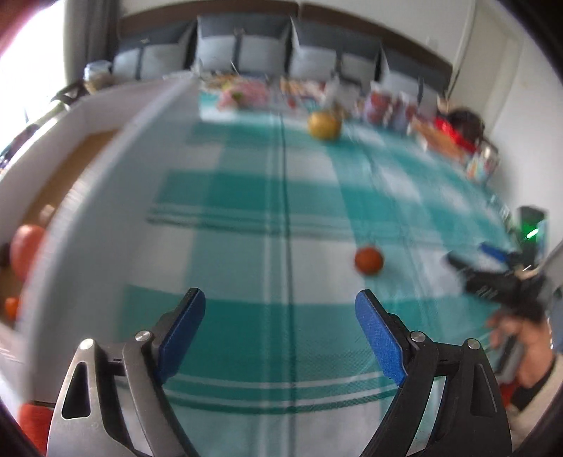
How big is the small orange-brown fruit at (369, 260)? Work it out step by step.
Actual span ≈ 3.1 cm
Opposite edges: (369, 245), (369, 276)
Span in pixels = 276 − 245 = 31 px
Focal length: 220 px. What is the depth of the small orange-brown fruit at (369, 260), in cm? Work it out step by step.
Depth = focal length × actual span / span in pixels = 220 × 3.1 / 31 = 22.0 cm
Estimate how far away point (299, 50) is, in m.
0.92
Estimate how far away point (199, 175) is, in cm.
27.2
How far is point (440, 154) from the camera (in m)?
0.49
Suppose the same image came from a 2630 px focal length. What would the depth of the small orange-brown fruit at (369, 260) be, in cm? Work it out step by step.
Depth = focal length × actual span / span in pixels = 2630 × 3.1 / 31 = 263.0 cm
